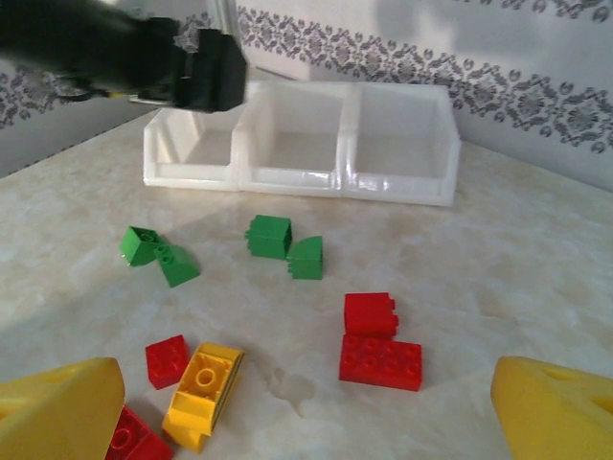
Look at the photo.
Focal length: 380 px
Q: From the gripper camera's point of view, where exactly is the red legos? Please answer with x, y, z in inches using the axes x right, y up, z backward.
A: [2.3, -3.9, -11.5]
